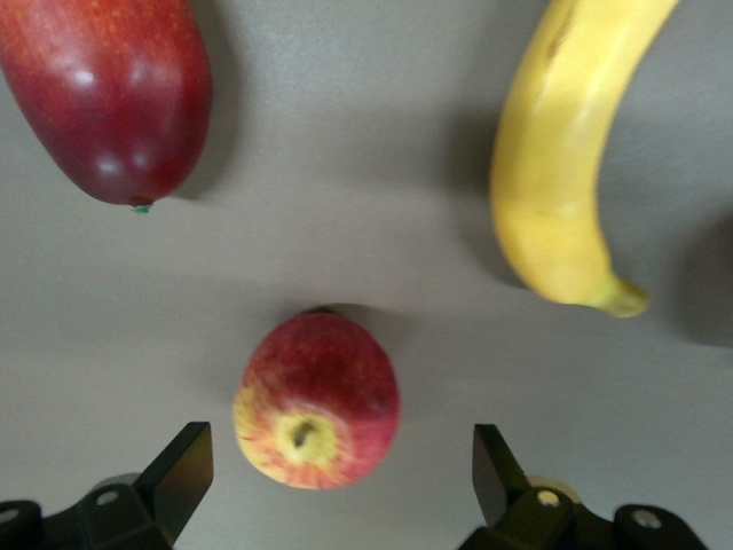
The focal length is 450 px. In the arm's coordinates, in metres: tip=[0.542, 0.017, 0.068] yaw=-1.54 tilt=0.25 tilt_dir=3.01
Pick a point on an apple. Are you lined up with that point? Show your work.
Apple: at (317, 401)
Going straight down, the gripper lands at: (344, 434)
Error right in the picture ≈ -0.010 m
Error up in the picture ≈ 0.014 m
Picture right, in the arm's axes = (cos(yaw), sin(yaw)) = (cos(-1.54), sin(-1.54)) = (0.031, -1.000)
Picture up, in the arm's axes = (-sin(yaw), cos(yaw)) = (1.000, 0.031)
Move = error right · picture right + error up · picture up = -0.010 · (0.031, -1.000) + 0.014 · (1.000, 0.031) = (0.014, 0.010) m
Goal = tip + move = (0.542, 0.017) + (0.014, 0.010) = (0.556, 0.027) m
Length of the move = √(0.014² + 0.010²) = 0.017 m
Lined up (within 0.02 m)? 0.017 < 0.02, so yes
